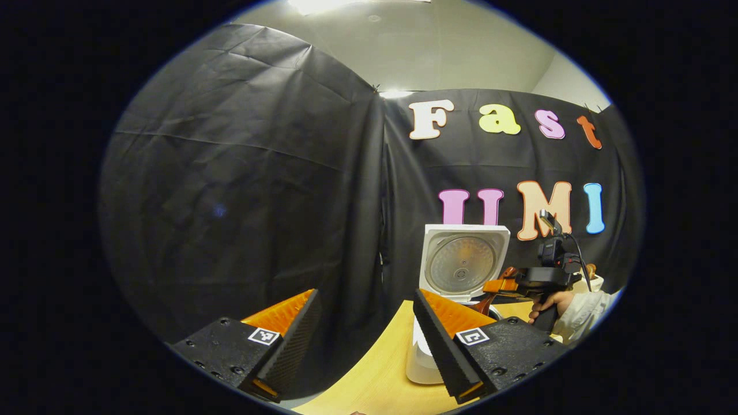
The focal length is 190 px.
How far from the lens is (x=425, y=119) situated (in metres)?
0.90

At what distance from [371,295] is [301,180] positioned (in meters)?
0.69

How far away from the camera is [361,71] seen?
1.27m

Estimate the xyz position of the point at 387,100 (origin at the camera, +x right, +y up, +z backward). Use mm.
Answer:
(132, 839, -1056)

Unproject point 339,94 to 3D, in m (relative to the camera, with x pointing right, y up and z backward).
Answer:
(-0.120, 0.555, -0.645)

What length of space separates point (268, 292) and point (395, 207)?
2.248ft

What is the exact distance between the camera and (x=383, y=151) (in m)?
0.95

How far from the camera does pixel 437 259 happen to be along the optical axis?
1.423ft

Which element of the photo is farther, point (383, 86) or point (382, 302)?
point (383, 86)

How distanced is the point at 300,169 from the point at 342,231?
1.016 ft

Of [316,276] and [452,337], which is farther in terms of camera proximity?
[316,276]

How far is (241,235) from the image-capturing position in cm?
33.9

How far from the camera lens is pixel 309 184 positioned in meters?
0.53

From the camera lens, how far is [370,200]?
32.82 inches

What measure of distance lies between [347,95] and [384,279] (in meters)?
1.04

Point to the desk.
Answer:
[375, 384]

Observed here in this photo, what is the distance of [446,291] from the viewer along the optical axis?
1.479 ft
